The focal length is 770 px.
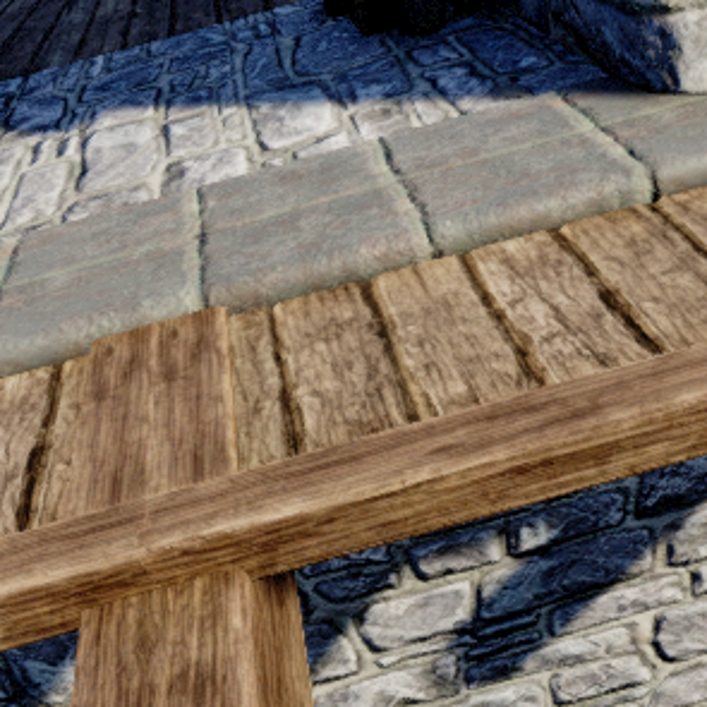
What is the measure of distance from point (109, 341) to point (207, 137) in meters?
1.08

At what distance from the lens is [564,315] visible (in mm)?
1529

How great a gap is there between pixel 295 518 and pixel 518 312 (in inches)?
25.6

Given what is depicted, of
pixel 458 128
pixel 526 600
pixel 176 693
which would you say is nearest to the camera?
pixel 176 693

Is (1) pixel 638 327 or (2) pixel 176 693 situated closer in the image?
(2) pixel 176 693

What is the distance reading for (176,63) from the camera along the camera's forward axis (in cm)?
344

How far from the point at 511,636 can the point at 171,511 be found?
117 inches

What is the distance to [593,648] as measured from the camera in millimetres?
3958

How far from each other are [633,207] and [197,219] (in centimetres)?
110

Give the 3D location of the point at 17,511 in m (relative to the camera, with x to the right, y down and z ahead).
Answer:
(-0.62, 0.30, 1.41)

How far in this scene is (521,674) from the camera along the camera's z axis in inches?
157

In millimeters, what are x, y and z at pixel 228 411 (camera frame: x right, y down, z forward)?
(-236, 114, 1458)

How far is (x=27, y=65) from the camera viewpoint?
13.5 ft

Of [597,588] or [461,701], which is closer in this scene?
[597,588]

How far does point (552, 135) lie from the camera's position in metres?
2.03

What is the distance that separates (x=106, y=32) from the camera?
14.1ft

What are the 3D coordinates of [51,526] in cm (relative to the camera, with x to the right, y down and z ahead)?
(-52, 30, 130)

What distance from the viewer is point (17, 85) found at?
12.2ft

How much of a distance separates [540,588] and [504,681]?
0.77m

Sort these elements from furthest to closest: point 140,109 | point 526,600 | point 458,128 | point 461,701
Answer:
point 461,701, point 526,600, point 140,109, point 458,128

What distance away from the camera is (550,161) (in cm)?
191

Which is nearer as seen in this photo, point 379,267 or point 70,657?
point 379,267

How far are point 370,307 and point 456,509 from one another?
0.57 m
